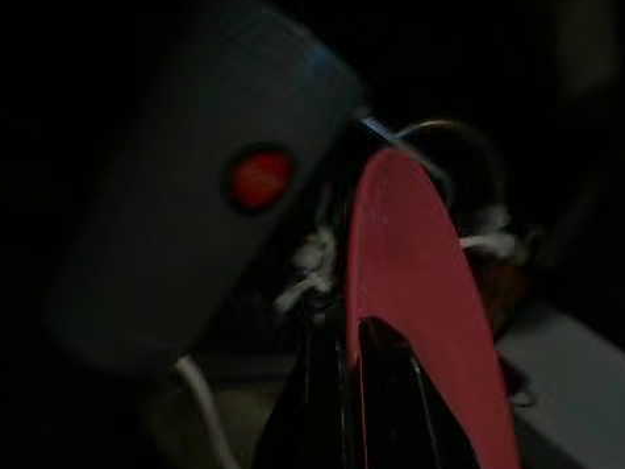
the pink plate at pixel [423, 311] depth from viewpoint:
22.2cm
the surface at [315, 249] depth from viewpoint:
57.9cm
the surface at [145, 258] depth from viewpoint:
32.2cm
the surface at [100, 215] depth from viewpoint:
32.3cm
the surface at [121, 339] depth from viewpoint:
33.6cm
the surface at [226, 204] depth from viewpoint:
32.5cm
